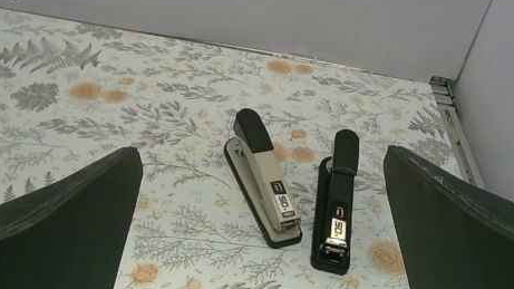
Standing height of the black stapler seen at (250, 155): 6 centimetres
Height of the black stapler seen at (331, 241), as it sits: 6 centimetres
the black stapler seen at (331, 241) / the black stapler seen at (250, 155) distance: 12 centimetres
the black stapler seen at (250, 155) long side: 15 centimetres
